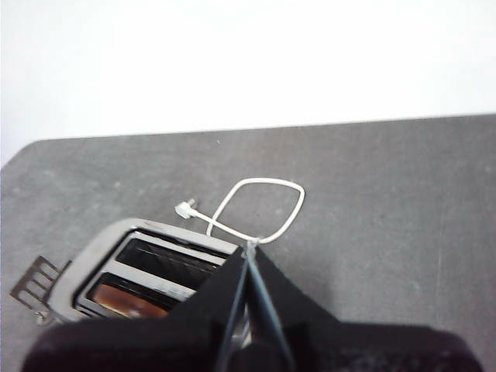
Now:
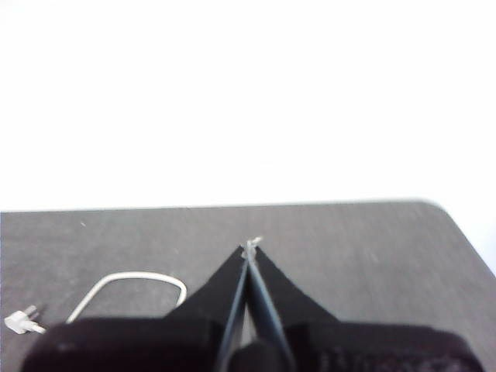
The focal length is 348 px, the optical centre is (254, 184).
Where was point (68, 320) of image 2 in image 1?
[216, 212]
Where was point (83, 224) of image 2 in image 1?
[219, 142]
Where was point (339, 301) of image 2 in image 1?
[446, 205]
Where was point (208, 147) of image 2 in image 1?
[322, 67]
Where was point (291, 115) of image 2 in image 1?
[407, 27]
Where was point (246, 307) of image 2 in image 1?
on the gripper
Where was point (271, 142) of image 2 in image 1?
[385, 57]
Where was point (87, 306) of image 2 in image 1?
[230, 201]
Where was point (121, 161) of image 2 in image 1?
[245, 86]
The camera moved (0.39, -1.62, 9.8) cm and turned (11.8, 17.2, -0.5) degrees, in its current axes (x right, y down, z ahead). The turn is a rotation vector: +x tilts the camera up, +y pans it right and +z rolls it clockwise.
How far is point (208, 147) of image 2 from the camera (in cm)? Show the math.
Match in image 1: (322, 67)
Lens distortion: small
Corrected for the turn = (322, 67) rotated by (-11.8, -17.2, 0.5) degrees = (216, 144)
Disparity in x = 216 - 208 = 8 px, too small to triangulate
Estimated depth: about 70.5 cm
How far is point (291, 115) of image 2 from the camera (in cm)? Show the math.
Match in image 1: (407, 27)
Lens distortion: small
Corrected for the turn = (407, 27) rotated by (-11.8, -17.2, 0.5) degrees = (289, 116)
Disparity in x = 289 - 291 = -2 px, too small to triangulate
Estimated depth: about 67.2 cm
